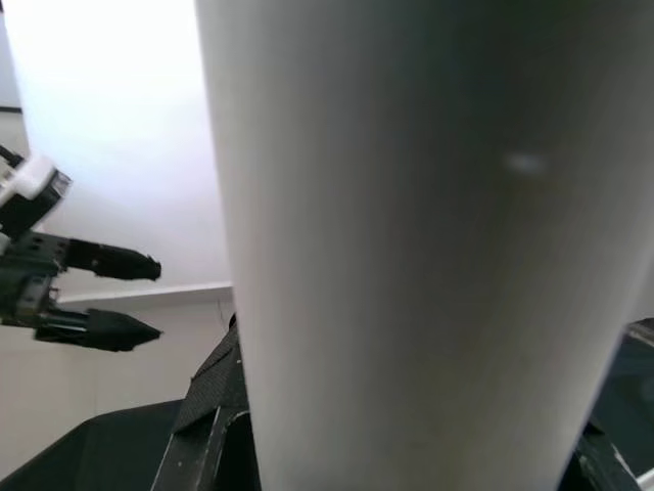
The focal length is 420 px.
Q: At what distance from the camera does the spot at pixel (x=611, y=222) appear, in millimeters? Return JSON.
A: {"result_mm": 46}
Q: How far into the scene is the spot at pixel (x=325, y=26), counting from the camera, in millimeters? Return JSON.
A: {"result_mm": 42}
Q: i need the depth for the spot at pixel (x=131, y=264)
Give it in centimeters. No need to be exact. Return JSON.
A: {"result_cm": 35}
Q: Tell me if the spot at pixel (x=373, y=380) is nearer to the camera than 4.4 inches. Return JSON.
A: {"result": true}
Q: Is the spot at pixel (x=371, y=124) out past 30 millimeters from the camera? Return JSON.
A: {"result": true}
